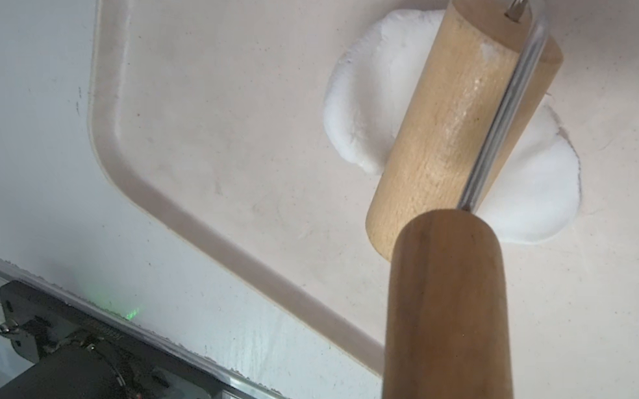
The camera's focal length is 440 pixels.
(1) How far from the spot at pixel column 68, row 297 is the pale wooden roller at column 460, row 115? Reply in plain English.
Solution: I get 14.6 inches.
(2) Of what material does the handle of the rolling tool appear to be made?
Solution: Wood
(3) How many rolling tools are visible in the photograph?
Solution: There is one rolling tool visible.
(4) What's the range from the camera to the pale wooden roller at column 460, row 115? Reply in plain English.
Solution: Somewhere near 5.0 inches.
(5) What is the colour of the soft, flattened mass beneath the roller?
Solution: The flattened mass is white.
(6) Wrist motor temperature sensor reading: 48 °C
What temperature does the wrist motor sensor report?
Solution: 48 °C
